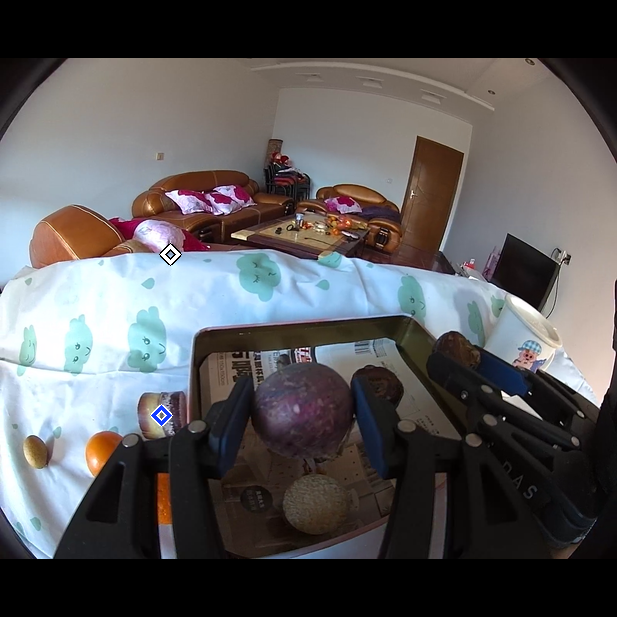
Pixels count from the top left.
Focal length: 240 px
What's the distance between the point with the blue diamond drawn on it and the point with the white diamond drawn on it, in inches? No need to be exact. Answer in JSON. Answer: {"answer_in": 7}
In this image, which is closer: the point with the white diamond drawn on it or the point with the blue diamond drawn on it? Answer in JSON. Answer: {"answer": "point with the blue diamond drawn on it"}
